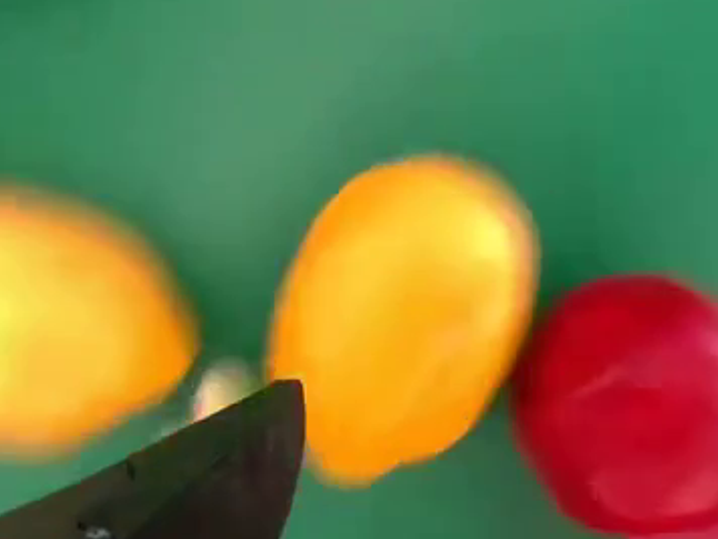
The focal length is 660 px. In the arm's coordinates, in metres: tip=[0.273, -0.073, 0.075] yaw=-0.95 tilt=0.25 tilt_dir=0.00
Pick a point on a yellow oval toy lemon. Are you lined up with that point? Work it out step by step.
Yellow oval toy lemon: pixel (406, 299)
Spot straight below the gripper: (463, 366)
Offset right in the picture ≈ -0.013 m
Offset up in the picture ≈ 0.016 m
Picture right, in the arm's axes = (cos(yaw), sin(yaw)) = (cos(-0.95), sin(-0.95)) = (0.582, -0.813)
Picture up, in the arm's axes = (-sin(yaw), cos(yaw)) = (0.813, 0.582)
Move = offset right * picture right + offset up * picture up = -0.013 * (0.582, -0.813) + 0.016 * (0.813, 0.582) = (0.005, 0.020) m
Goal = tip + move = (0.273, -0.073) + (0.005, 0.020) = (0.278, -0.053) m
Distance to move = sqrt(0.005^2 + 0.020^2) = 0.021 m
Lined up (within 0.02 m)? 0.021 >= 0.02, so no
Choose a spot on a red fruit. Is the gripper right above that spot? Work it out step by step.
Red fruit: pixel (640, 360)
Spot straight below the gripper: (463, 366)
Offset right in the picture ≈ 0.045 m
Offset up in the picture ≈ -0.002 m
Picture right, in the arm's axes = (cos(yaw), sin(yaw)) = (cos(-0.95), sin(-0.95)) = (0.582, -0.813)
Picture up, in the arm's axes = (-sin(yaw), cos(yaw)) = (0.813, 0.582)
Move = offset right * picture right + offset up * picture up = 0.045 * (0.582, -0.813) + (-0.002) * (0.813, 0.582) = (0.025, -0.038) m
Goal = tip + move = (0.273, -0.073) + (0.025, -0.038) = (0.298, -0.111) m
Distance to move = sqrt(0.025^2 + (-0.038)^2) = 0.045 m
Lined up (within 0.02 m)? 0.045 >= 0.02, so no
